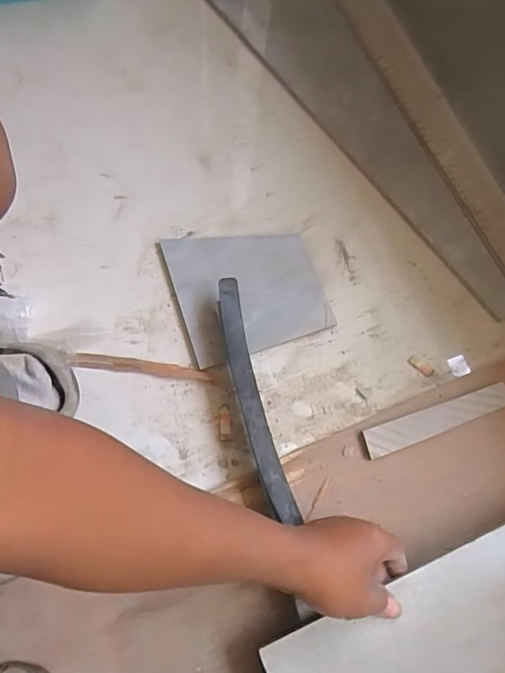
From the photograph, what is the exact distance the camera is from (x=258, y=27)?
2.114ft

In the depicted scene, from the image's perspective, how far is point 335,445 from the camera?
0.500 meters

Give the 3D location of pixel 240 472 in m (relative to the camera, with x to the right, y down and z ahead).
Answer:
(-0.013, 0.135, 0.496)

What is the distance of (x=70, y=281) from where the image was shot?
0.534 meters

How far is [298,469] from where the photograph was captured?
0.491 meters

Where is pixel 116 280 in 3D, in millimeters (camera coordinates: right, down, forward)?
(-155, -65, 539)

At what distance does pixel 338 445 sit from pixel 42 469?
328 mm

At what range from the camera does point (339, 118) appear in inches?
23.67

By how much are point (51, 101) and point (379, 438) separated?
1.968 ft

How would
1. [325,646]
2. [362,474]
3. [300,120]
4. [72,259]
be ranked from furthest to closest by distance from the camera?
[300,120] > [72,259] > [362,474] > [325,646]

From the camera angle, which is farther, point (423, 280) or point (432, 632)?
point (423, 280)

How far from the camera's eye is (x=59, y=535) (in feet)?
0.791

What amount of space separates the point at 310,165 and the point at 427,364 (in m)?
0.275

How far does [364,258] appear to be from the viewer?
1.835ft

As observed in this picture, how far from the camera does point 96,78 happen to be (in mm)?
635

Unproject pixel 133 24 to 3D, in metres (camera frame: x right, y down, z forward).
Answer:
(-0.170, -0.445, 0.646)

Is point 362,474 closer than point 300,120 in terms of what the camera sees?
Yes

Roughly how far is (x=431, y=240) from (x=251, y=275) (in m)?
0.216

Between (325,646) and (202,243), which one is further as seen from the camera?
(202,243)

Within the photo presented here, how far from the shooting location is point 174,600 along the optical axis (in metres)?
0.455

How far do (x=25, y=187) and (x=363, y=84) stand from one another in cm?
44.6

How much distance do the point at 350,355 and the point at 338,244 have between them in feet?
0.433

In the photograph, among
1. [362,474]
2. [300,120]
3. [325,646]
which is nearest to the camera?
[325,646]
